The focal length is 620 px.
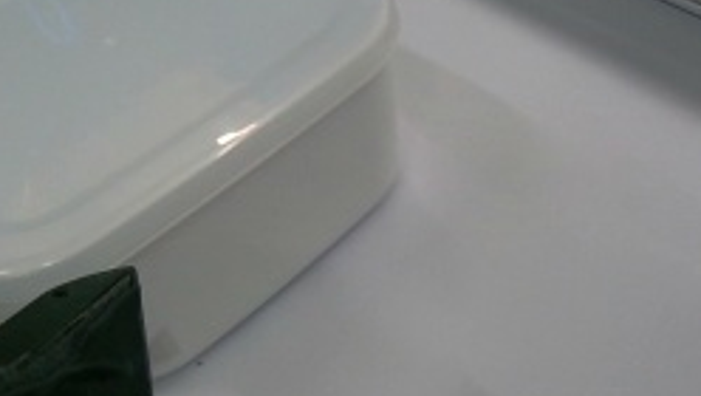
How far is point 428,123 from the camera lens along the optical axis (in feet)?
0.727

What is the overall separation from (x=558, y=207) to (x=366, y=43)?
0.082m

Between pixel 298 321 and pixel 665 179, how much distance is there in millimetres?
123

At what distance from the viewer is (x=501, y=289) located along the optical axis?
0.573 feet

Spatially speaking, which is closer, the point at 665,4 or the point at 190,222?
the point at 190,222

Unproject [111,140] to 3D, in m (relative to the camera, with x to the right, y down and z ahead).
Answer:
(-0.053, -0.013, 0.143)

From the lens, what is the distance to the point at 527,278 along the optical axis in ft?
0.577

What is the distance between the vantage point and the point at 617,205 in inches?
7.35

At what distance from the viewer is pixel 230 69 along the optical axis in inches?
5.98

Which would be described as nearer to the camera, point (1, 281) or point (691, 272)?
point (1, 281)

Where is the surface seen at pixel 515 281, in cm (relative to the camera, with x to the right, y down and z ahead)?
(4.8, 2.4, 17.6)

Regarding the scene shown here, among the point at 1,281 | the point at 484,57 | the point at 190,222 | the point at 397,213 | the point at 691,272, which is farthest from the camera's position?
the point at 484,57

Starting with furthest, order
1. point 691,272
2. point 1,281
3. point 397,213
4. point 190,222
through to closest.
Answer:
point 397,213 > point 691,272 > point 190,222 > point 1,281

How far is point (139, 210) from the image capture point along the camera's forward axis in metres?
0.130

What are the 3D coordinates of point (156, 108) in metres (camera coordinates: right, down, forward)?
(-0.044, -0.020, 0.147)

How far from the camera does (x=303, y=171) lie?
0.166 m

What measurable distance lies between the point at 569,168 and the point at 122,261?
13.9cm

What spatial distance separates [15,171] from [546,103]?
16.6cm

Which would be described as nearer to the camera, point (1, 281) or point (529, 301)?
point (1, 281)

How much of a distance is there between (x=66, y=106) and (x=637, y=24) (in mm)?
202

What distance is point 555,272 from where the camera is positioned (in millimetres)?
175

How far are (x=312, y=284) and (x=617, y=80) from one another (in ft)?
0.434

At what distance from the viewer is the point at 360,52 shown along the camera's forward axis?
0.152 meters
